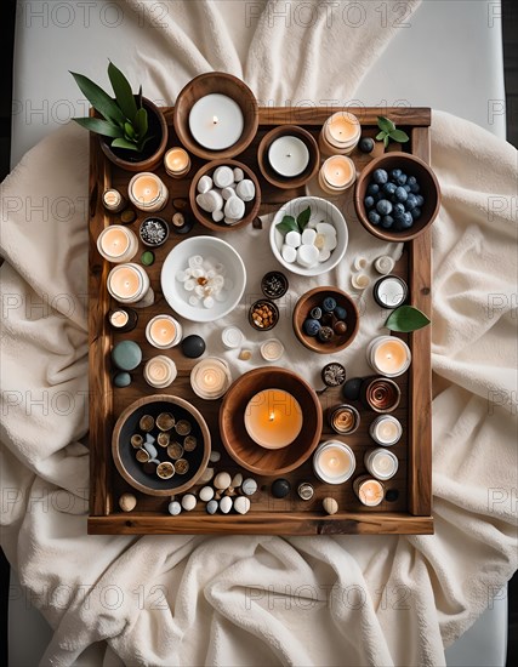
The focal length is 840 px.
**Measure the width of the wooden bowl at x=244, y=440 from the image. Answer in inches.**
approx. 4.9 in

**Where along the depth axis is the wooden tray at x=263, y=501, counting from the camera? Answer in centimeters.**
approx. 98.6 cm

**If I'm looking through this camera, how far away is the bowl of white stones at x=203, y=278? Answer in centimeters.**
approx. 98.0 cm

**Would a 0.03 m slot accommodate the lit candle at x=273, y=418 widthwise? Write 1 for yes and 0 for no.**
0

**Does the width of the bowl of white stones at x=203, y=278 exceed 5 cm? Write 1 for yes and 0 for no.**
1

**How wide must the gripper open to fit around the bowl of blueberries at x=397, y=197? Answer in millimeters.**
approx. 104 mm

